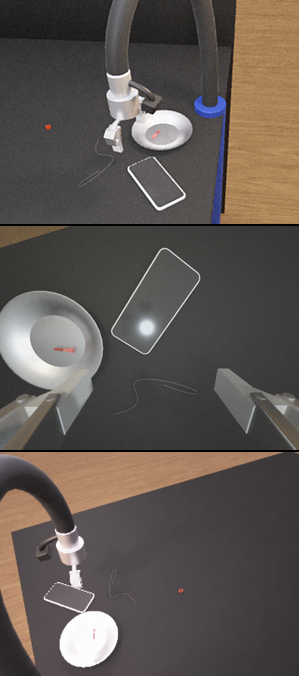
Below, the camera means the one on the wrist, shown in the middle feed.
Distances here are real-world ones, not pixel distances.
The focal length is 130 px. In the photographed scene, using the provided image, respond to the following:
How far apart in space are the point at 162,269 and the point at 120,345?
14.1 cm

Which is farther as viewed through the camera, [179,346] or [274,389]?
[274,389]

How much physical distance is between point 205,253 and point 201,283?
0.044m

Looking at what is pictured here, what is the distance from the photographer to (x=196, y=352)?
0.232 meters

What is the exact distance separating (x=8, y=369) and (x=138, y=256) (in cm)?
30.3

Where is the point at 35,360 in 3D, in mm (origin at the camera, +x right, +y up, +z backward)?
(-199, -39, -219)

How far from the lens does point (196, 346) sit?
22.9 centimetres

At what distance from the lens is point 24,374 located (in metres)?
0.212

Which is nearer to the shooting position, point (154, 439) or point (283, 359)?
point (283, 359)

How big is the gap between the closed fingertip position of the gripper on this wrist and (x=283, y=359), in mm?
288

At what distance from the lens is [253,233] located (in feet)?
0.624

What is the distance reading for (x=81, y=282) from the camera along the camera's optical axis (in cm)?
19.9

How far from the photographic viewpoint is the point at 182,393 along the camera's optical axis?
252 millimetres

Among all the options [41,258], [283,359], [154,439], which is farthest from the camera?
[154,439]

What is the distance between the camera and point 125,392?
0.247m

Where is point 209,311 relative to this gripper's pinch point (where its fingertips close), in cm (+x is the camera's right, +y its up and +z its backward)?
(9.9, 7.8, -11.5)

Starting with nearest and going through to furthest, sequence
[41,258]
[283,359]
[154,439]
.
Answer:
[41,258] → [283,359] → [154,439]

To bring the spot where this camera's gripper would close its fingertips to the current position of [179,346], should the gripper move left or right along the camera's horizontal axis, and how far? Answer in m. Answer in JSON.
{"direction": "right", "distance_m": 0.051}

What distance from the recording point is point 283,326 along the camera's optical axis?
0.225 m

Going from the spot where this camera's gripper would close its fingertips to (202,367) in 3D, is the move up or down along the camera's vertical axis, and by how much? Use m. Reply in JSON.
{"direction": "down", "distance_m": 0.023}

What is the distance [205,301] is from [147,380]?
176 mm

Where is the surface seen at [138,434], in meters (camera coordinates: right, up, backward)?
(-0.024, -0.208, -0.272)

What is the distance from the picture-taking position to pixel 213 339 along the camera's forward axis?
0.746ft

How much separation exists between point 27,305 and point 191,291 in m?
0.254

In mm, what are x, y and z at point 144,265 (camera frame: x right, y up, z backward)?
(-7, 112, -196)

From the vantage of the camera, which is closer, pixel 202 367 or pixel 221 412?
pixel 202 367

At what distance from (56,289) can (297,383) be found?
0.479 m
